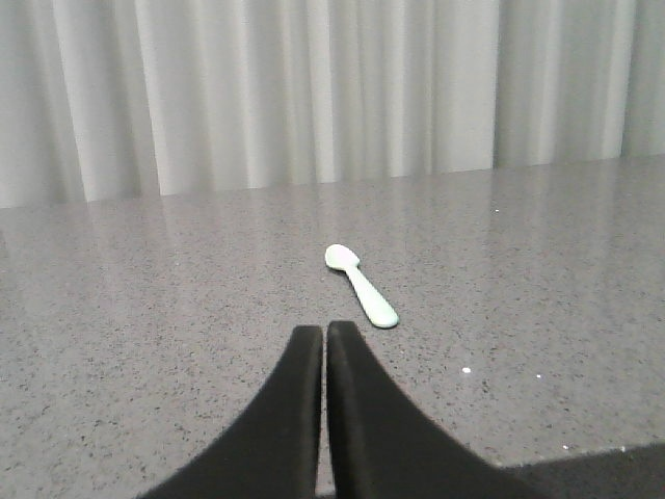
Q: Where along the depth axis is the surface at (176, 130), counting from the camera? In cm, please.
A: 82.1 centimeters
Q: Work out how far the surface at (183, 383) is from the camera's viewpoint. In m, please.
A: 0.338 meters
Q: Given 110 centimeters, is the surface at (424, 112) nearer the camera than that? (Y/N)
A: Y
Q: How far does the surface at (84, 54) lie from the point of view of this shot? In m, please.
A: 0.775 meters
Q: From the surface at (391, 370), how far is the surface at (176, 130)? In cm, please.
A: 61.0 centimeters
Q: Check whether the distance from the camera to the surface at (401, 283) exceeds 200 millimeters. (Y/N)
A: Y
